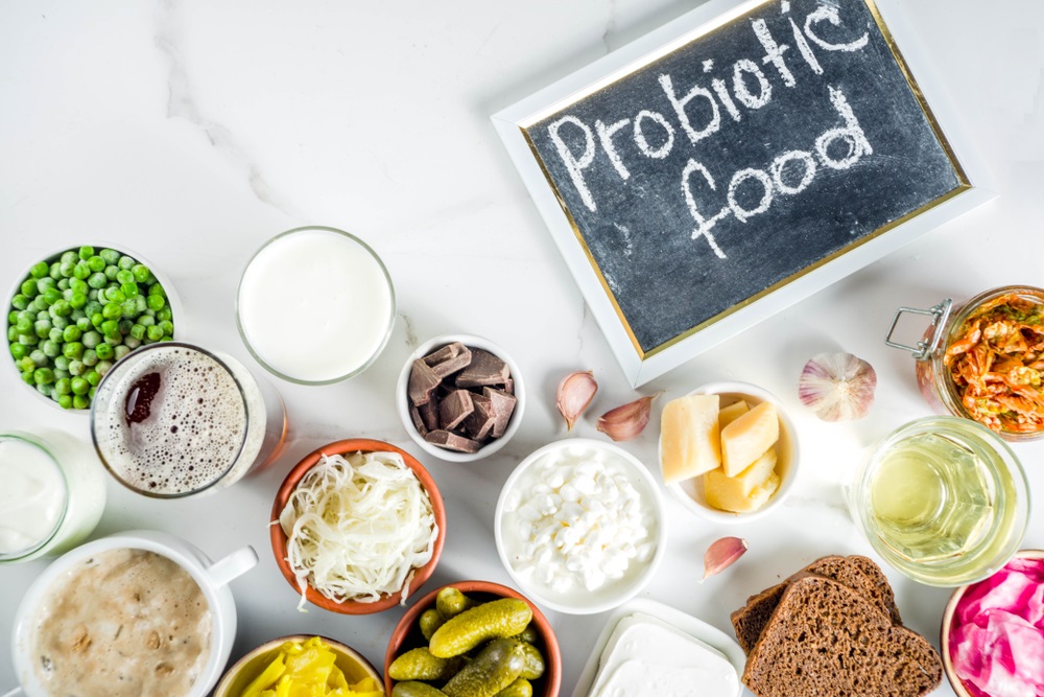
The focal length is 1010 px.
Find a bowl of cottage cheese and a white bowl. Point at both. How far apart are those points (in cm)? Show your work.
Bowl of cottage cheese: at (582, 526), depth ≈ 63.1 cm
White bowl: at (577, 590), depth ≈ 64.9 cm
Offset in the image plane ≈ 4.5 cm
Depth offset = 64.9 − 63.1 = 1.8 cm
Straight-line distance = √(offset in the image plane² + depth offset²) = √(4.5² + 1.8²) = 4.8 cm
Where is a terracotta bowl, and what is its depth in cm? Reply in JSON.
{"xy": [292, 486], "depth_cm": 62.6}
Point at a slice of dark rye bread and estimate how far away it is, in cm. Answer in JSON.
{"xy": [827, 567], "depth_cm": 67.6}
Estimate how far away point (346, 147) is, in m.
0.695
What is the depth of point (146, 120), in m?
0.693
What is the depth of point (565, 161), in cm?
68.9
